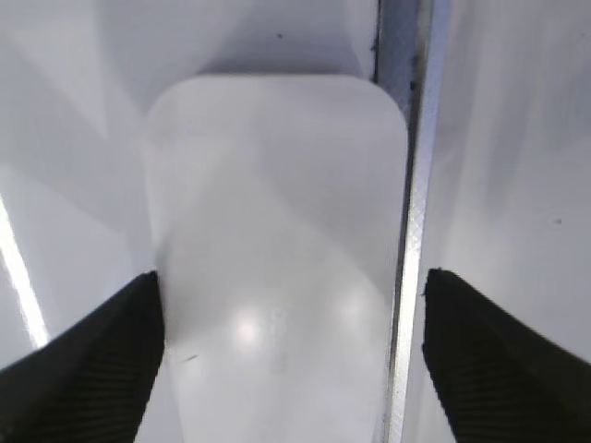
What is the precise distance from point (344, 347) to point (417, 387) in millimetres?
79

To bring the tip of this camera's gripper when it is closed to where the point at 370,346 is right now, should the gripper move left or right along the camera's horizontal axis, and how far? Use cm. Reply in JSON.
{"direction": "right", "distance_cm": 2.2}

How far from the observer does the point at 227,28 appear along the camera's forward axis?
0.400 ft

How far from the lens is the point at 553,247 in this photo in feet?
0.53

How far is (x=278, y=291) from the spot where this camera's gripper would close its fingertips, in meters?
0.005

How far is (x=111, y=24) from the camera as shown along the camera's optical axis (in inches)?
4.74

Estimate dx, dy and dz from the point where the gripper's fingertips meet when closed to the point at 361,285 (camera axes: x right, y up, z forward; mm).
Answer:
(18, 4, 1)

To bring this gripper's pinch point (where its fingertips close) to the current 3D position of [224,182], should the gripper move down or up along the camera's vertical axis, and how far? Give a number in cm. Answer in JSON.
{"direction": "up", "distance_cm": 3.1}

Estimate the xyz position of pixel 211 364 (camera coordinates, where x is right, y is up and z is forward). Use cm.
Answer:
(-2.5, -4.6, 13.1)

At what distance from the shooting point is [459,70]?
13.2 cm

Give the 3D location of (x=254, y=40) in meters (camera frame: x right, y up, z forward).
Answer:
(-0.012, 0.045, 0.123)

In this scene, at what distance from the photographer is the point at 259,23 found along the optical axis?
12.2 centimetres

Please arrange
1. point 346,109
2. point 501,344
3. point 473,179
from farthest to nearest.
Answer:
point 473,179, point 346,109, point 501,344

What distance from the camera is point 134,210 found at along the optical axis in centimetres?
14.5

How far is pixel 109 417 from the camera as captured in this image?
0.09 m

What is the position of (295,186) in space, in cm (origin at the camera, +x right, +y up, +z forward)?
(0.0, 0.4, 11.0)

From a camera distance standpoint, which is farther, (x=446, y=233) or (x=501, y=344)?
(x=446, y=233)

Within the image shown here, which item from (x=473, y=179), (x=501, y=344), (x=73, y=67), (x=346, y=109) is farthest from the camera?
(x=473, y=179)

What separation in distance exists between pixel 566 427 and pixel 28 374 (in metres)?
0.08

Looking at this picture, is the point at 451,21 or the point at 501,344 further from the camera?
the point at 451,21

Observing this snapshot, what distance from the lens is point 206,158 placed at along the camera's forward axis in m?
0.11

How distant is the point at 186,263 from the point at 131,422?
0.04 meters

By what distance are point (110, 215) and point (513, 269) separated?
0.14 metres

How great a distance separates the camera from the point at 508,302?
6.78 inches

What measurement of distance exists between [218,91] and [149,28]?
3.7 centimetres

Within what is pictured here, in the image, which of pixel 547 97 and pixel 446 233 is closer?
pixel 547 97

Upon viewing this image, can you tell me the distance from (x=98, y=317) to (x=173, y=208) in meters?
0.03
